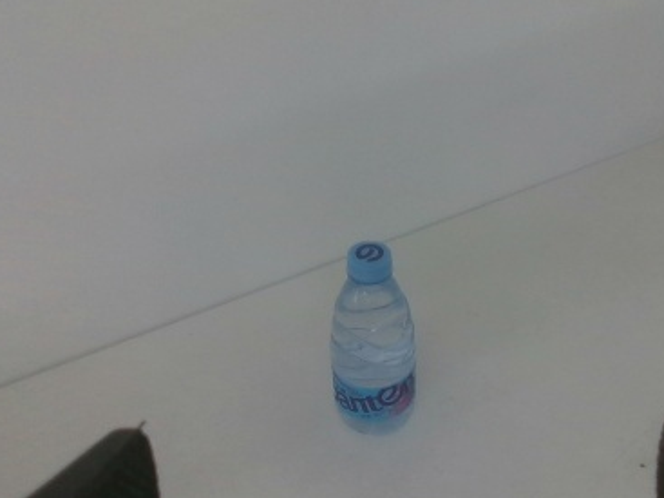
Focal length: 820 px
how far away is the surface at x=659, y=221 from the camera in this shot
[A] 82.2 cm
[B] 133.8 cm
A
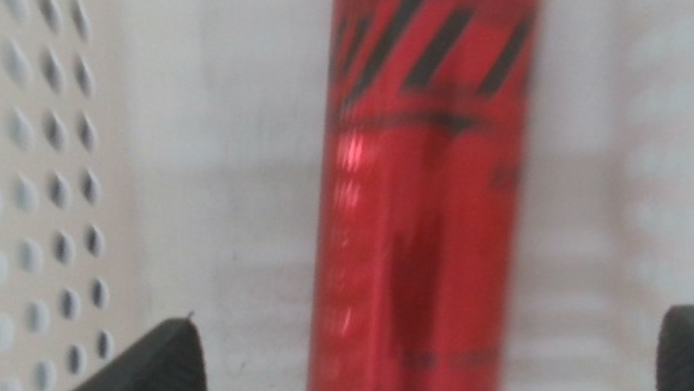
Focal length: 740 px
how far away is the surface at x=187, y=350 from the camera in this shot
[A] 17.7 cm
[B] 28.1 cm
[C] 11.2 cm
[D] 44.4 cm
C
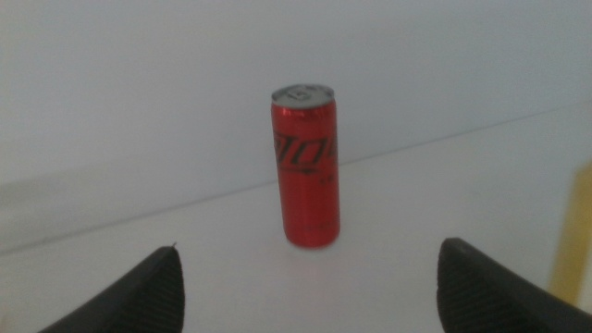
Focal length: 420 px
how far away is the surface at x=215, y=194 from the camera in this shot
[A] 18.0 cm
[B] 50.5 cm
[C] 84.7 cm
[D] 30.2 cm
B
